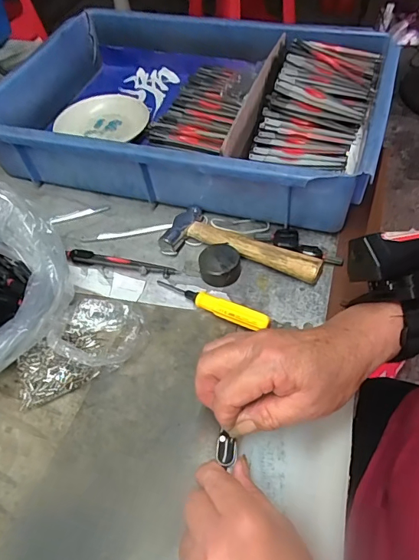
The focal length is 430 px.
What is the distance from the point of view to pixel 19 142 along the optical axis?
0.460 meters

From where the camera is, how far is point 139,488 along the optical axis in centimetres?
30.0

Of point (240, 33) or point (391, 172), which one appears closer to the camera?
point (240, 33)

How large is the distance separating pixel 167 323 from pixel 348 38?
42.2cm

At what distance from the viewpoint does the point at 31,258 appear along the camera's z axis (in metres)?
0.405

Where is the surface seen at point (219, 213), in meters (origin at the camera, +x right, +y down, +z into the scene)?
(0.011, -0.069, 0.463)

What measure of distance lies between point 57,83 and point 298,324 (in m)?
0.475

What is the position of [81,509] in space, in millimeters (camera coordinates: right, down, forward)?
(-89, 160, 292)

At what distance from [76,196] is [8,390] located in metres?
0.244

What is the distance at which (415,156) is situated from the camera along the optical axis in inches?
60.81

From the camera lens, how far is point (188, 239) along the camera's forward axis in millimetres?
447

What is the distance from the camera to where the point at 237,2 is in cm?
180.0

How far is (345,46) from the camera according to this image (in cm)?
54.2

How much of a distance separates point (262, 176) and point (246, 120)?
12.0cm

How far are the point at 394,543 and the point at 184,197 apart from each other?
35.1 centimetres

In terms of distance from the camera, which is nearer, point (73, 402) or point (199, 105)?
point (73, 402)

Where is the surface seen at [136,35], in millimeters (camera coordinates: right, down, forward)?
(-104, -348, 643)

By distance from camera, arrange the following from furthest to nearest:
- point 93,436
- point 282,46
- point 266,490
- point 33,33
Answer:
1. point 33,33
2. point 282,46
3. point 93,436
4. point 266,490

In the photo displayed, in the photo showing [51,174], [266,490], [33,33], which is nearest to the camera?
[266,490]

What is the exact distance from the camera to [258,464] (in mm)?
292

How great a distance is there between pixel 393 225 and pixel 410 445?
3.815ft

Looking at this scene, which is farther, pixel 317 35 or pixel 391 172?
pixel 391 172

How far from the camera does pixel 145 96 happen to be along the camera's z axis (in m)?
0.635
